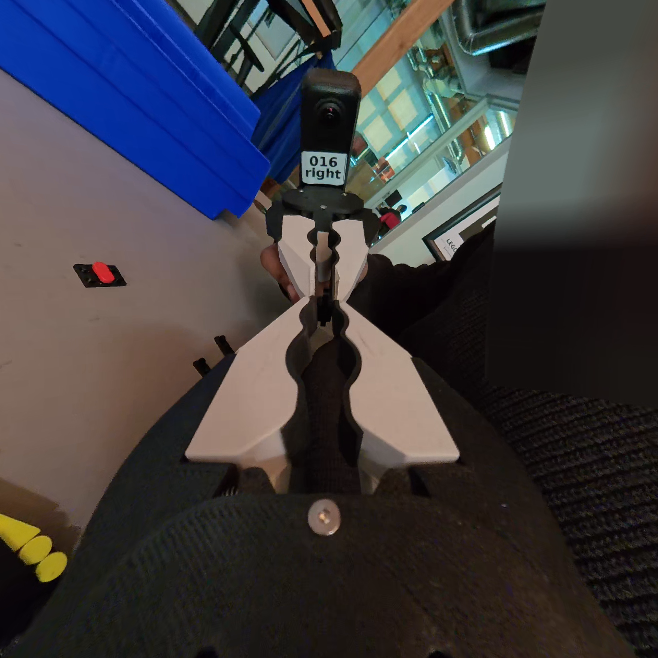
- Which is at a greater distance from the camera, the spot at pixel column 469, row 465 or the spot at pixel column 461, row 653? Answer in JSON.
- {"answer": "spot at pixel column 469, row 465"}
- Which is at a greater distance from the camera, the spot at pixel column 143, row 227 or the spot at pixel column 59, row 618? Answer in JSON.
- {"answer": "spot at pixel column 143, row 227"}
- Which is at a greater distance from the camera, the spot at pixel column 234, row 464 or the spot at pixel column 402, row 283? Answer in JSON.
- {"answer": "spot at pixel column 402, row 283"}
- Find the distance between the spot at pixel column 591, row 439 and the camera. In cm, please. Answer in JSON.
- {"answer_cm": 14}
